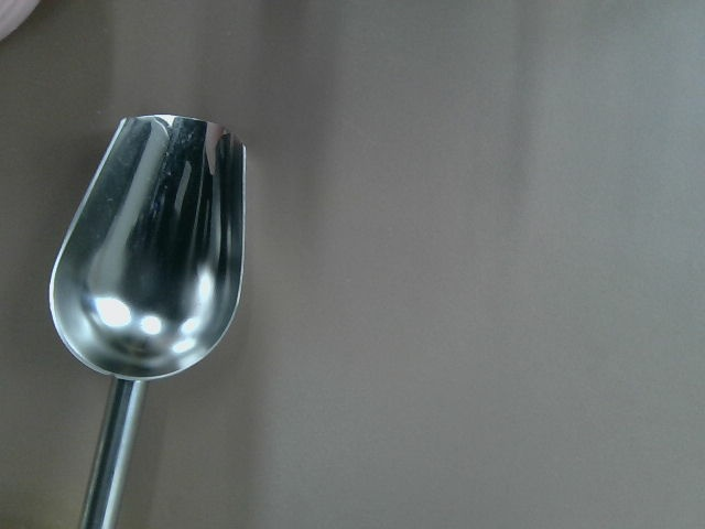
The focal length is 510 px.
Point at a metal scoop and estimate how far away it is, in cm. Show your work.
Position in the image: (148, 272)
Opposite edges: (51, 279), (206, 353)
Size in pixels = sqrt((206 - 51)^2 + (353 - 279)^2) = 172 px
Actual size: about 8.9 cm
Depth = focal length * actual size / size in pixels = 510 * 8.9 / 172 = 26.4 cm
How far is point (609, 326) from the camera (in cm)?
31.7
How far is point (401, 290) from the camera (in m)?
0.311
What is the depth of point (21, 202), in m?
0.300
